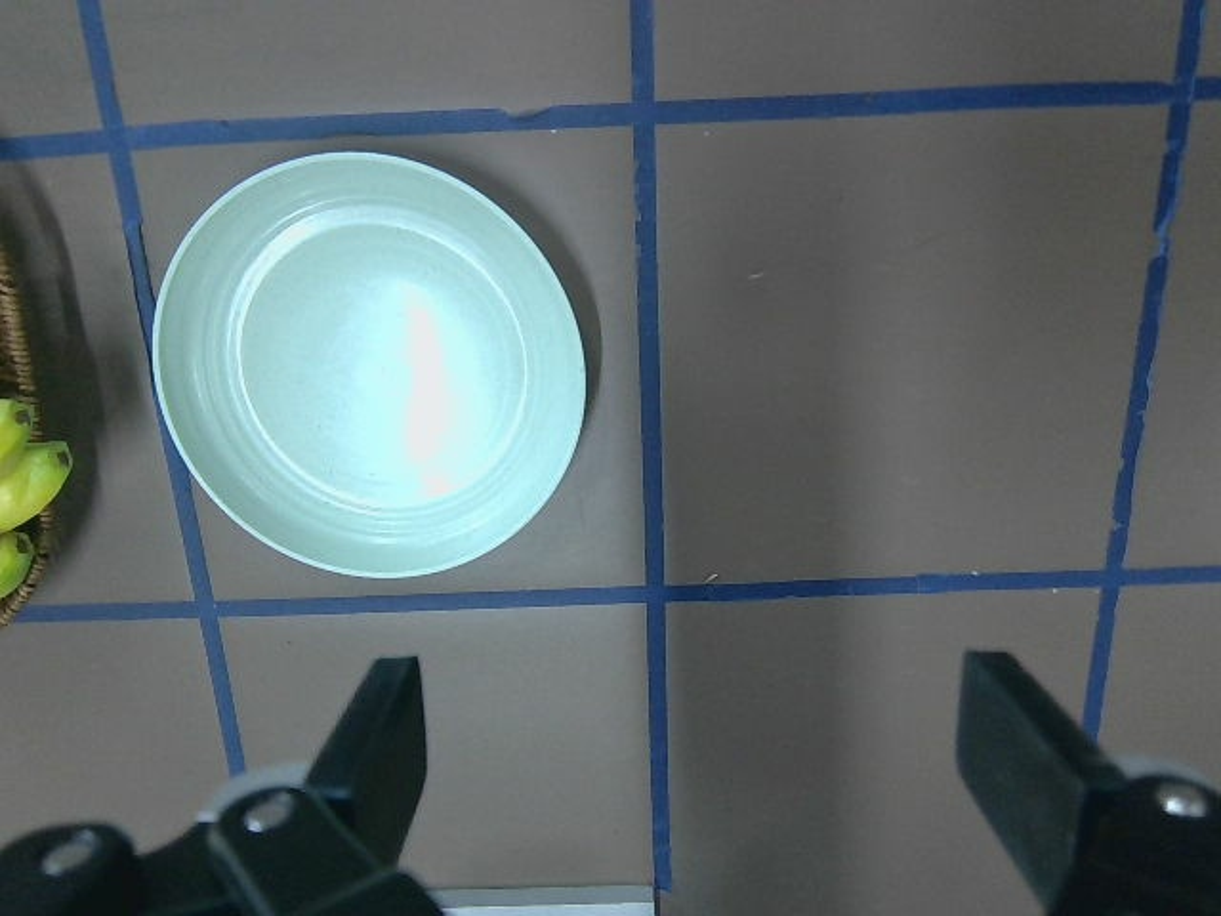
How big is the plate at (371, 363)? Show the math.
Real size ≈ 19.9 cm
Edges: (210, 207), (526, 523)
Size in the image = √((526 - 210)² + (523 - 207)²) = 447 px
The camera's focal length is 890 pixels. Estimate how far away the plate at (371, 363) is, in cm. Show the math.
Depth = focal length · real size / size in the image = 890 · 19.9 / 447 = 39.6 cm
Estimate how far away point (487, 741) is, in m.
0.500
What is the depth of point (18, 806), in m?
0.516
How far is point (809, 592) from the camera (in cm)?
47.1
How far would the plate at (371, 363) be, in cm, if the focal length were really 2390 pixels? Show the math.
Depth = focal length · real size / size in the image = 2390 · 19.9 / 447 = 106.4 cm
